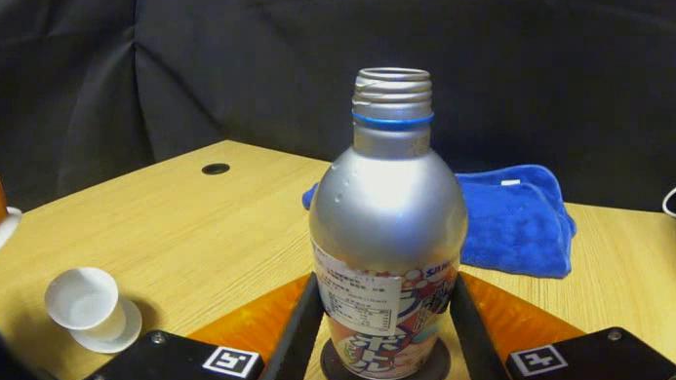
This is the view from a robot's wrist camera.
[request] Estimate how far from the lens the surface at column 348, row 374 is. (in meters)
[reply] 0.162 m.
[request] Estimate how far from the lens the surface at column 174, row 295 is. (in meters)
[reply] 0.253 m.
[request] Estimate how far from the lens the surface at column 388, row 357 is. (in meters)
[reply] 0.124 m.
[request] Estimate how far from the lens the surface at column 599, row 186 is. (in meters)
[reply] 0.316 m.
